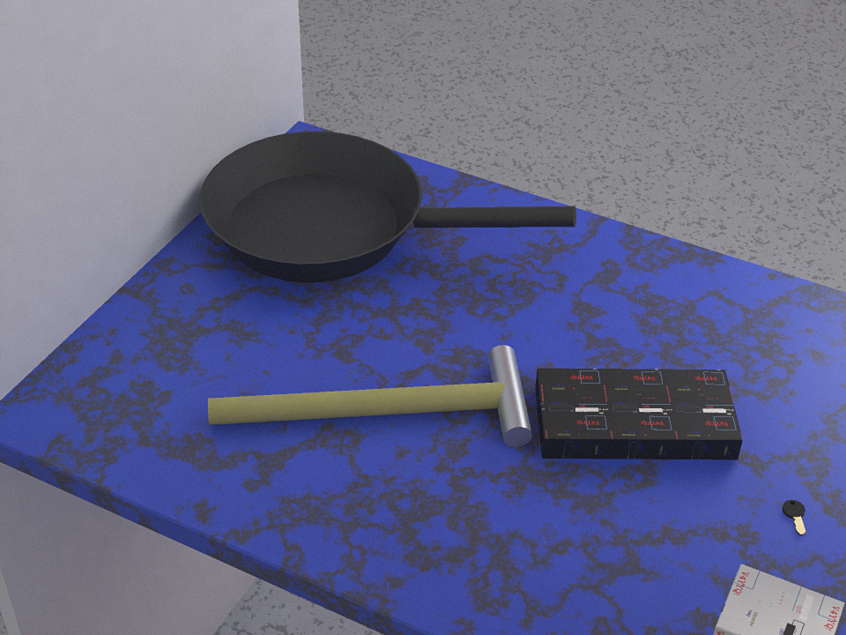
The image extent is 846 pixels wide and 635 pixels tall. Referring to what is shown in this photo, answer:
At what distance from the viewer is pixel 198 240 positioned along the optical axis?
1.485 meters

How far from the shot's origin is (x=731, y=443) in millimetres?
1240

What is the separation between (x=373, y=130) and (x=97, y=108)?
1.619 m

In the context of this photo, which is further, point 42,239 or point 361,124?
point 361,124

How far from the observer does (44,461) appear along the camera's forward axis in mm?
1240

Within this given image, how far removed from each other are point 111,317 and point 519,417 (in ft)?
1.431

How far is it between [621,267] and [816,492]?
0.345 m

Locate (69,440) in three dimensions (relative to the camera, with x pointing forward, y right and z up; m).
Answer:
(1.261, -0.327, -0.114)

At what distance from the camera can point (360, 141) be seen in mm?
1556

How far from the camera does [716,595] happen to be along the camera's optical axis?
1.141 metres

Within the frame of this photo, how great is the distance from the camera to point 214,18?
142.0 centimetres

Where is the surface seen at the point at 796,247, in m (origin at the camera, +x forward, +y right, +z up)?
(2.608, 0.713, 0.134)

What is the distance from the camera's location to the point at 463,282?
143.9 cm

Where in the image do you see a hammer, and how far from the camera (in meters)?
[393,401], 1.275 meters

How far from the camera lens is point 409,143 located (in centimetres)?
284.7

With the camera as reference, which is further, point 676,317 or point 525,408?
point 676,317

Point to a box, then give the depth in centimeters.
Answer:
[636, 414], 125.9 centimeters

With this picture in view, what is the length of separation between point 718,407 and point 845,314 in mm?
234

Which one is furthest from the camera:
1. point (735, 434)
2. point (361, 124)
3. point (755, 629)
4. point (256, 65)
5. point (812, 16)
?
point (812, 16)
